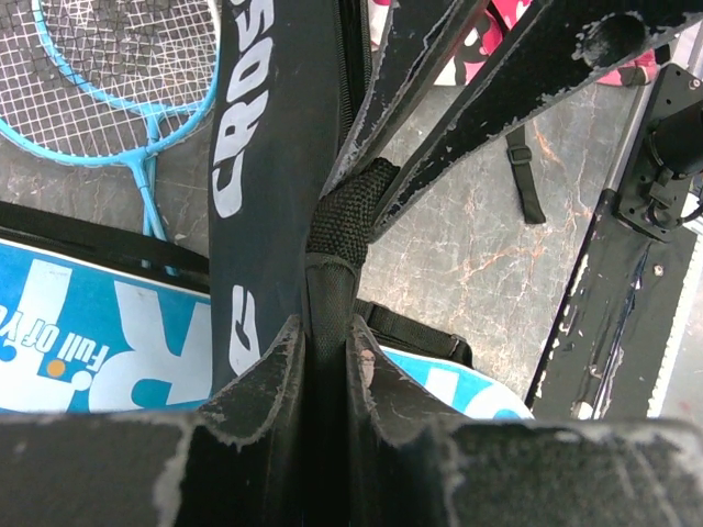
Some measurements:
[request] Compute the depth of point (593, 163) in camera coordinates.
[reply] 19.4 inches
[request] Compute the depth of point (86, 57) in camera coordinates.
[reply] 14.6 inches
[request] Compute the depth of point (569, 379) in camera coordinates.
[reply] 17.5 inches
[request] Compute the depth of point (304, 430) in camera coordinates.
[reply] 4.4 inches
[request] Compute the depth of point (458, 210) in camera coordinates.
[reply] 17.5 inches
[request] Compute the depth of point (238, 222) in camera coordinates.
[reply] 9.0 inches
